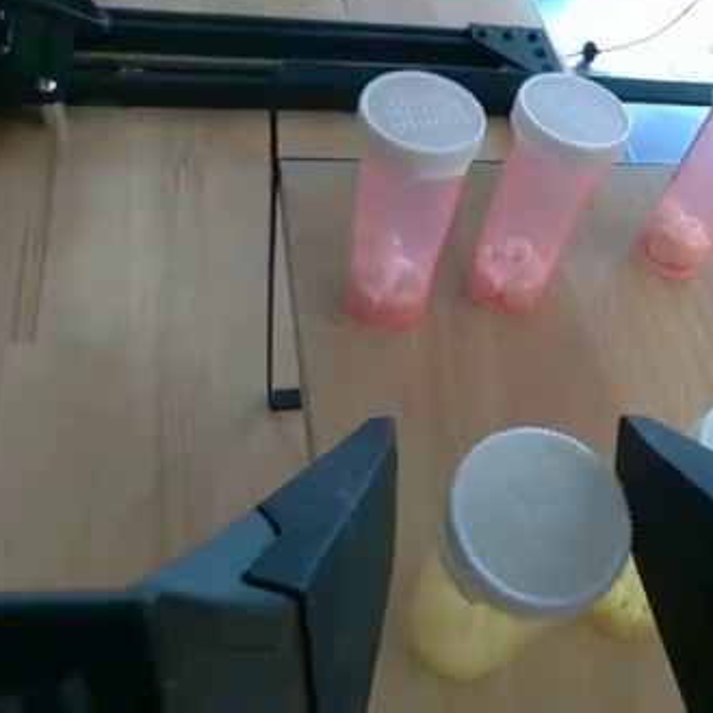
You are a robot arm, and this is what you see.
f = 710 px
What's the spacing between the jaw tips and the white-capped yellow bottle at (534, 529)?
20 millimetres
